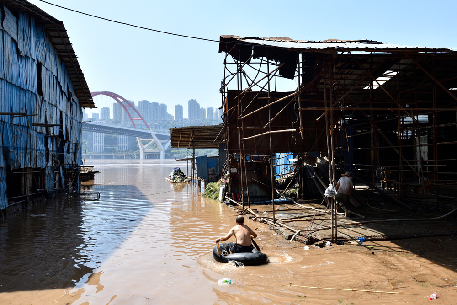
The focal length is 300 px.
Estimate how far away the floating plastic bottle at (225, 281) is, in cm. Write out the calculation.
Endpoints: (217, 282), (235, 281)
True size ≈ 32.7 cm
Size in the image = √((235 − 217)² + (282 − 281)²) = 18 px
Depth = focal length × true size ÷ size in the image = 300 × 32.7 ÷ 18 = 545.0 cm
